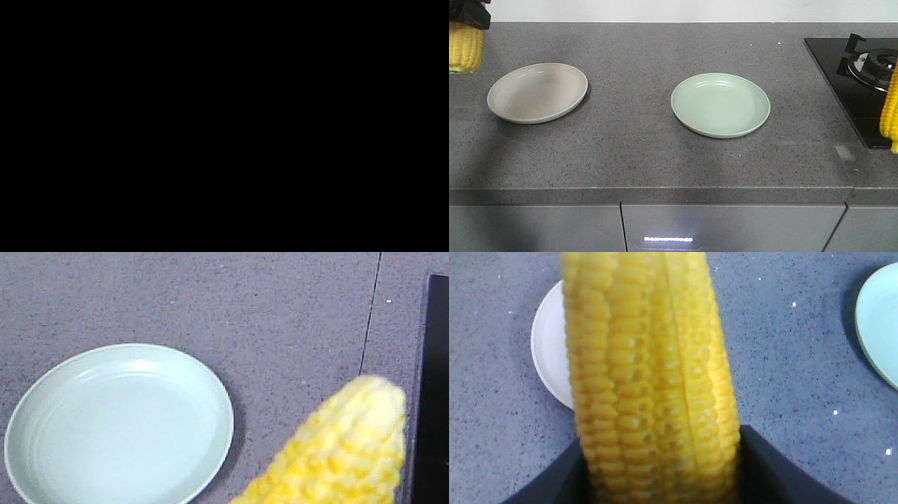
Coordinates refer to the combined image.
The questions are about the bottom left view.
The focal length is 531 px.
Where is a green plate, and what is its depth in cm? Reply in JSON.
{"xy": [120, 433], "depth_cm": 48.8}
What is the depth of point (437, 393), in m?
0.529
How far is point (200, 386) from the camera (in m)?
0.510
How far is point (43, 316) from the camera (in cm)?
58.6
